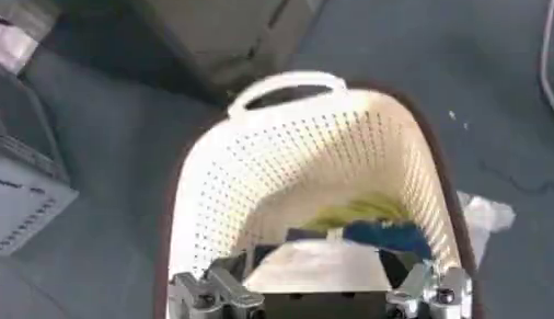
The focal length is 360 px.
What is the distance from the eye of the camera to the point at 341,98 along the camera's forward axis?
17.51 inches

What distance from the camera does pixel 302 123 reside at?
0.49m

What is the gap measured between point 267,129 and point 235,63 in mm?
286

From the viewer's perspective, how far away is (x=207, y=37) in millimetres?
651

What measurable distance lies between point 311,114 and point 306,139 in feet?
0.17

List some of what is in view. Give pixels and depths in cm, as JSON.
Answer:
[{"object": "basket", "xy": [279, 157], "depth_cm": 54.1}]

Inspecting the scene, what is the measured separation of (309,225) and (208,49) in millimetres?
363

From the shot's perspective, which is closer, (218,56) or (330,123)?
(330,123)

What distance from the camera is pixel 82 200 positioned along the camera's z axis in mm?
836

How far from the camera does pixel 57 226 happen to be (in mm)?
834

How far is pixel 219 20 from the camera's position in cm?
64.3

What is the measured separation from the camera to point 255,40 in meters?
0.72

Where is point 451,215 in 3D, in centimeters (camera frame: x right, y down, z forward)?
(16.5, 5.3, 33.0)

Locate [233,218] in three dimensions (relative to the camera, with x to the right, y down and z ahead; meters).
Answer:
(-0.065, 0.090, 0.551)

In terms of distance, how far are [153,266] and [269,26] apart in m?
0.53

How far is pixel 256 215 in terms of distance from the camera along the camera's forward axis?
595 millimetres
